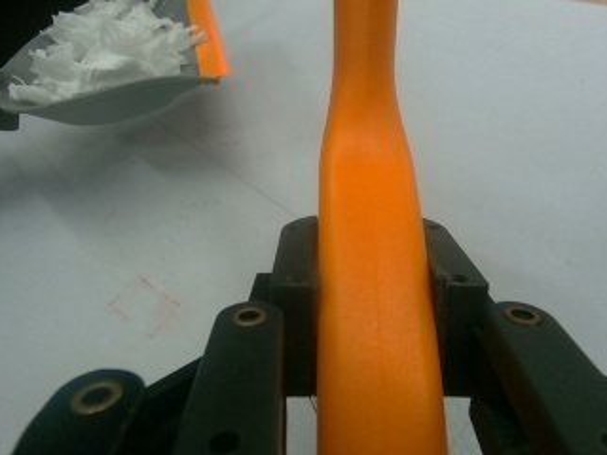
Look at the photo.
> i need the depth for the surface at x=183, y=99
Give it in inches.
15.2
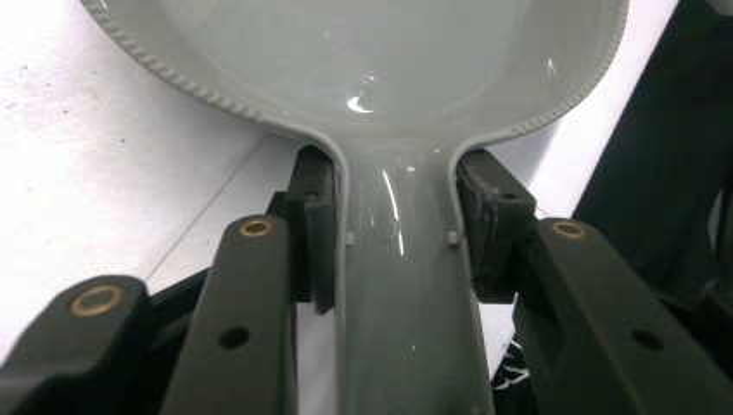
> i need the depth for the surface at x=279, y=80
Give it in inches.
4.7
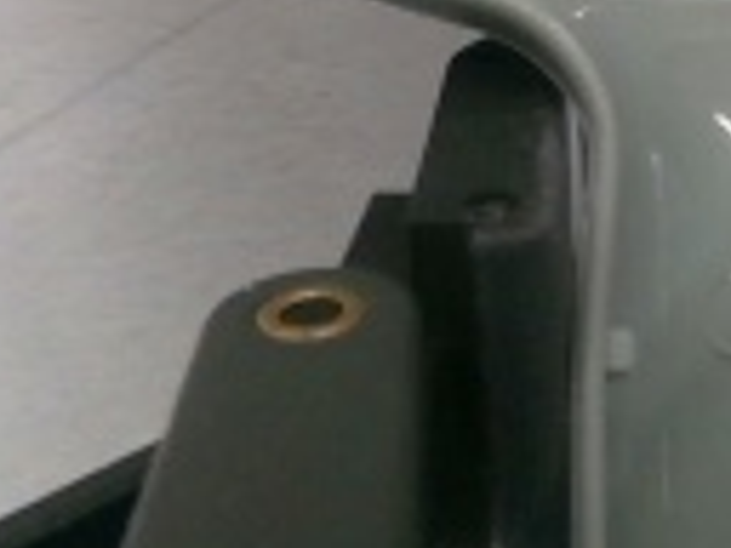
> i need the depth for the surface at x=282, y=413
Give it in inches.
2.9
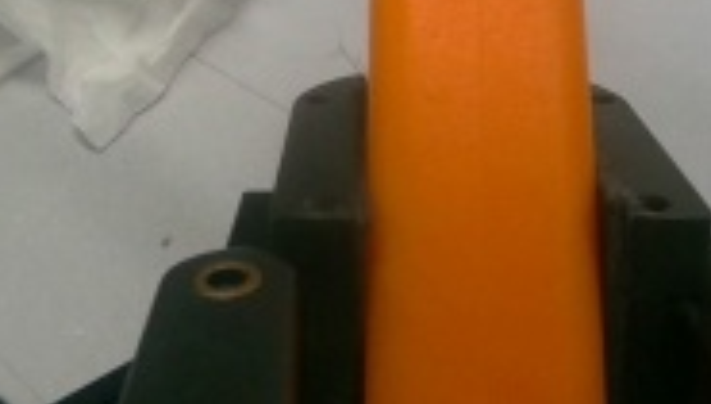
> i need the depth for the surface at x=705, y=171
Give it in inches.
7.6
